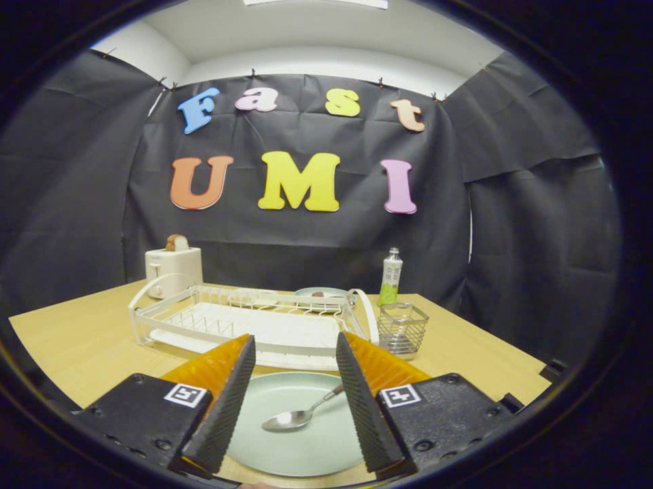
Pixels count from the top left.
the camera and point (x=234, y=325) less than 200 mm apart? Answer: No.
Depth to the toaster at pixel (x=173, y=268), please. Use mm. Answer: 498
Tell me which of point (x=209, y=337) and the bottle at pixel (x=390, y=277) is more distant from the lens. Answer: bottle at pixel (x=390, y=277)
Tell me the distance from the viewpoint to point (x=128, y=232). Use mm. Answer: 719
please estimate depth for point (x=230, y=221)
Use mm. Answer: 875
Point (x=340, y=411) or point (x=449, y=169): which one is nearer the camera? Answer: point (x=340, y=411)
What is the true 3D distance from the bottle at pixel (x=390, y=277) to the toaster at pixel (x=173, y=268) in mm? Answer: 640
